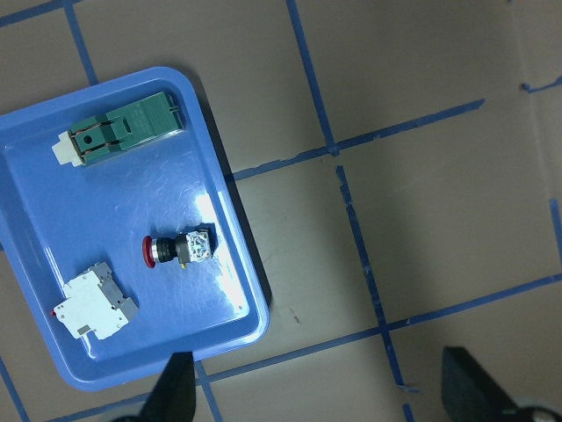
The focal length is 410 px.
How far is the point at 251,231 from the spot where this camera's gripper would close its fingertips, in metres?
0.338

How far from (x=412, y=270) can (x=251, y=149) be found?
0.246 meters

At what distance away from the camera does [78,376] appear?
1.600 ft

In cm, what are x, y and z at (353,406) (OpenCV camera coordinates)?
(9.2, 25.4, 53.3)

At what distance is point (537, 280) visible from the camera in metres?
0.510

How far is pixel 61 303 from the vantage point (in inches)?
18.38

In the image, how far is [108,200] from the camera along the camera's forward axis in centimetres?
48.2

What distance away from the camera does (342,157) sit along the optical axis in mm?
480

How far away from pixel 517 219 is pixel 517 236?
21mm

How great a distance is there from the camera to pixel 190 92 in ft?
1.432

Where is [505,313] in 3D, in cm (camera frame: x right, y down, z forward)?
(28.2, 12.8, 51.6)

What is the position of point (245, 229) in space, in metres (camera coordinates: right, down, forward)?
(-0.046, 0.021, 0.492)

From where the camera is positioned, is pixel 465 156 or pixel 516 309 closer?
pixel 465 156

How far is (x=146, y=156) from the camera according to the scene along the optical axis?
1.555ft

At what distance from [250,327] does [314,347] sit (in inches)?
3.60

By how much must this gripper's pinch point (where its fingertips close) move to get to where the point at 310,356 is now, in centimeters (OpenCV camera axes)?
(2.2, 12.6, 36.0)

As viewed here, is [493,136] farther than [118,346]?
No

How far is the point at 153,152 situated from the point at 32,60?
6.56 inches

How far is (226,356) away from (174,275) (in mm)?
124

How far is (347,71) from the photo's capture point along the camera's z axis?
464 mm

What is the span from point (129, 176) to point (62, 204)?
87 mm

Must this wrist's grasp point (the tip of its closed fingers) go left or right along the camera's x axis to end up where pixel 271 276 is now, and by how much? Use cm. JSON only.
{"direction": "left", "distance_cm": 2.7}

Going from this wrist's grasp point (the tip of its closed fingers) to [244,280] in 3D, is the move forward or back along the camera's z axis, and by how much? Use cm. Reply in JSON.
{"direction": "forward", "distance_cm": 32.8}

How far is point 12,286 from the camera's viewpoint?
0.495 m

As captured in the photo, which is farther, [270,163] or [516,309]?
[516,309]
